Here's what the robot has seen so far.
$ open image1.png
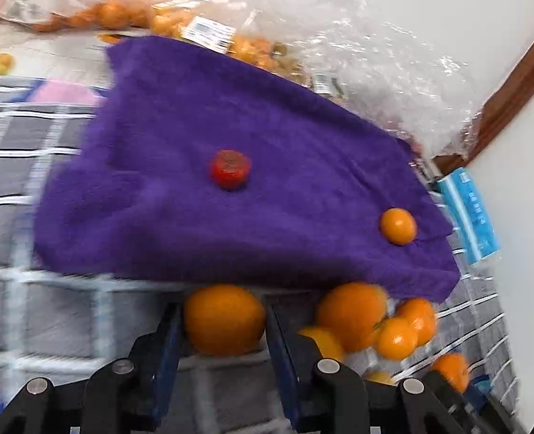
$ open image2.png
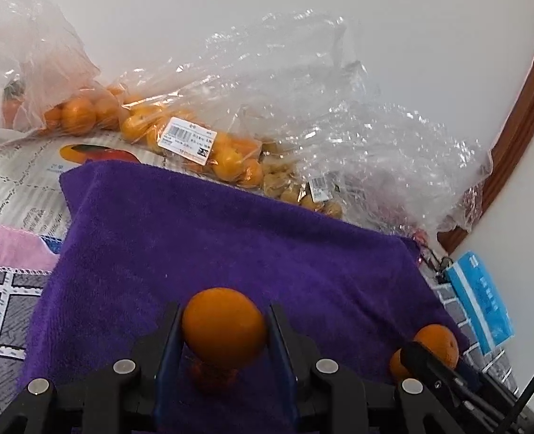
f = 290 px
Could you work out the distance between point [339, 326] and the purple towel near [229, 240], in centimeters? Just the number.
11.2
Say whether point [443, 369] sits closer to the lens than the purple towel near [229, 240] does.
Yes.
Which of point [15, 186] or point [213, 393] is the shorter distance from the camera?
point [213, 393]
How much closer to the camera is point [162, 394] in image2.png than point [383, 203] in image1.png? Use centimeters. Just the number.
21.8
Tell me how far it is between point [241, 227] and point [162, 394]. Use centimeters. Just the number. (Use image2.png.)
17.6
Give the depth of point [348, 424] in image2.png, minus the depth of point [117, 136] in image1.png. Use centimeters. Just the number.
-7.5
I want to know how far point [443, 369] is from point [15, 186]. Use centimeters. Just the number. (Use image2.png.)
32.1
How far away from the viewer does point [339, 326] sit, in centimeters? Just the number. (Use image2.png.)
21.6
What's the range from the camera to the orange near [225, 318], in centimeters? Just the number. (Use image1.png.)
9.5
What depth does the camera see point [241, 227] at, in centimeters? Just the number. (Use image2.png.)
23.6
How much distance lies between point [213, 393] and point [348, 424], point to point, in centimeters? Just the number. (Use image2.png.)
9.5
